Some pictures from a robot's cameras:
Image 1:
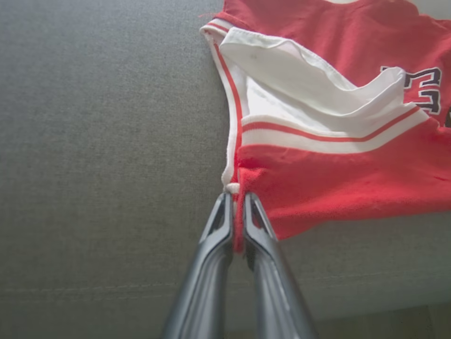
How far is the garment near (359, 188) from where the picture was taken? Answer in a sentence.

The estimated depth of the garment near (359, 188) from the camera is 0.141m.

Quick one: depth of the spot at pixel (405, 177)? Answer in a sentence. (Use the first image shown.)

The depth at the spot at pixel (405, 177) is 0.152m.

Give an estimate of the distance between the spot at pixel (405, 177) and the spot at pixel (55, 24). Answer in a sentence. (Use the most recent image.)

The real-world distance between the spot at pixel (405, 177) and the spot at pixel (55, 24) is approximately 0.268m.

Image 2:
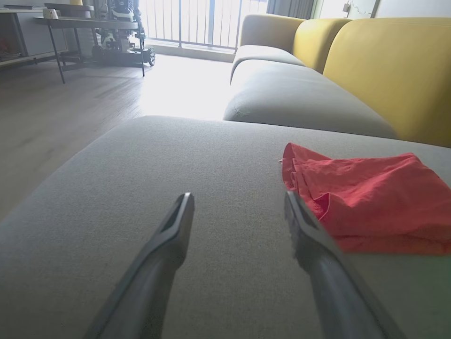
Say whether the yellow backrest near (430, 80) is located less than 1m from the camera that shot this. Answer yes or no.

Yes.

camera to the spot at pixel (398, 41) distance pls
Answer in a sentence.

The distance between the camera and the spot at pixel (398, 41) comes out to 0.826m.

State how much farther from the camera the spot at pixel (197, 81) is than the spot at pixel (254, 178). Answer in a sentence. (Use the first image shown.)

From the camera, the spot at pixel (197, 81) is more distant than the spot at pixel (254, 178) by 0.054m.

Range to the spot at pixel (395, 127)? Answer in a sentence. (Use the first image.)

Along the camera's viewing axis, the spot at pixel (395, 127) is 0.155m out.

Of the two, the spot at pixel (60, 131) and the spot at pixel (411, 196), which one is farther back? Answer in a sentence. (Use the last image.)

From the camera's viewpoint, the farther of the spot at pixel (60, 131) and the spot at pixel (411, 196) is the spot at pixel (60, 131).

